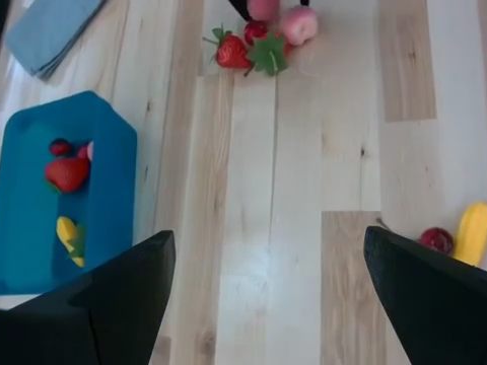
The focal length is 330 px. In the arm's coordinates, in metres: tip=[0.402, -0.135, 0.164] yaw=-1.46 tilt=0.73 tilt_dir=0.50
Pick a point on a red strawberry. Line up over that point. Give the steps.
Red strawberry: at (66, 170)
Where the gripper would land: (319, 272)
Offset right in the picture ≈ -0.256 m
Offset up in the picture ≈ 0.110 m
Picture right, in the arm's axes = (cos(yaw), sin(yaw)) = (cos(-1.46), sin(-1.46)) = (0.111, -0.994)
Picture up, in the arm's axes = (-sin(yaw), cos(yaw)) = (0.994, 0.111)
Move = offset right × picture right + offset up × picture up = -0.256 × (0.111, -0.994) + 0.110 × (0.994, 0.111) = (0.081, 0.267) m
Goal = tip + move = (0.402, -0.135) + (0.081, 0.267) = (0.483, 0.132) m
Distance to move = √(0.081² + 0.267²) = 0.279 m
Already lined up (within 0.02 m)? 0.279 ≥ 0.02, so no
